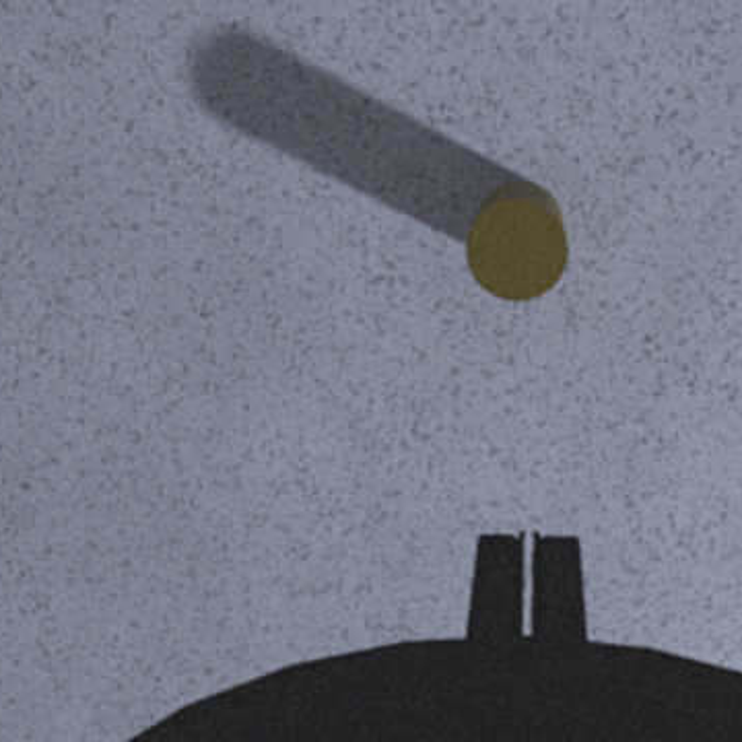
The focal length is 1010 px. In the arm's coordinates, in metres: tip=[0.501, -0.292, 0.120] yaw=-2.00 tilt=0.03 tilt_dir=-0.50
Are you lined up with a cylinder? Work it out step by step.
Cylinder: at (518, 242)
Where the gripper would land: (532, 289)
Offset right in the picture ≈ -0.004 m
Offset up in the picture ≈ 0.014 m
Picture right, in the arm's axes = (cos(yaw), sin(yaw)) = (cos(-2.00), sin(-2.00)) = (-0.416, -0.909)
Picture up, in the arm's axes = (-sin(yaw), cos(yaw)) = (0.909, -0.416)
Move = offset right · picture right + offset up · picture up = -0.004 · (-0.416, -0.909) + 0.014 · (0.909, -0.416) = (0.014, -0.002) m
Target = tip + move = (0.501, -0.292) + (0.014, -0.002) = (0.515, -0.294) m
Distance to move = √(0.014² + (-0.002)²) = 0.014 m
Lined up (within 0.02 m)? 0.014 < 0.02, so yes
